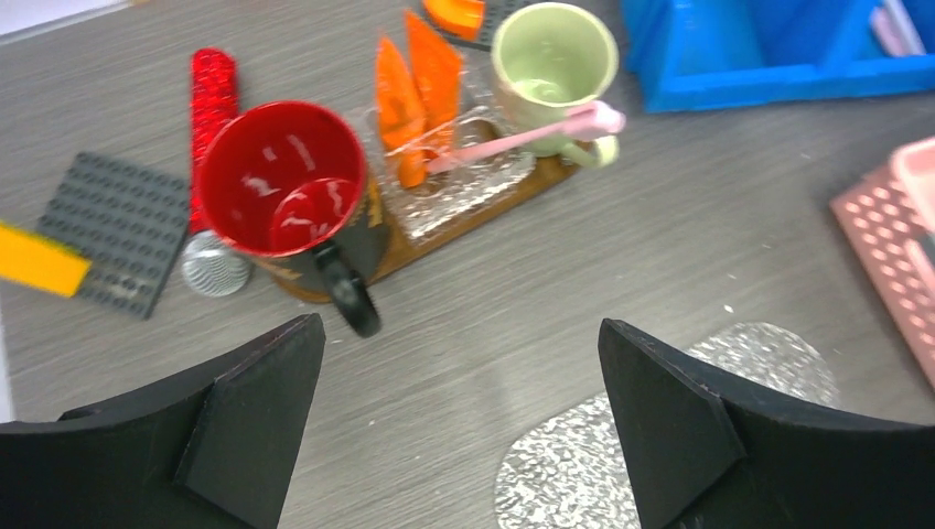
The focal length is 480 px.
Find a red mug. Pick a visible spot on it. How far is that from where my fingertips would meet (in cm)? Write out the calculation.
Where the fingertips would meet: pixel (457, 324), depth ≈ 14.9 cm
Red mug: pixel (287, 186), depth ≈ 37.6 cm
Forward = object depth - fingertip depth = 37.6 - 14.9 = 22.7 cm
Right of the fingertips ≈ -13.9 cm
Down from the fingertips ≈ -8.1 cm
Distance = √(forward² + right² + down²) = √(22.7² + (-13.9)² + (-8.1)²) = 27.8 cm
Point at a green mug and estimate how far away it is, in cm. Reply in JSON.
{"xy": [554, 50], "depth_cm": 38.5}
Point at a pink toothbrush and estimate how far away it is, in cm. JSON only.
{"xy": [592, 121], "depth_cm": 25.8}
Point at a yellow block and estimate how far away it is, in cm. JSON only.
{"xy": [40, 263], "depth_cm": 36.1}
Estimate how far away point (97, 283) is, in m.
0.403
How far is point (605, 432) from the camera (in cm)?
37.8
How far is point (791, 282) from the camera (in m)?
0.412
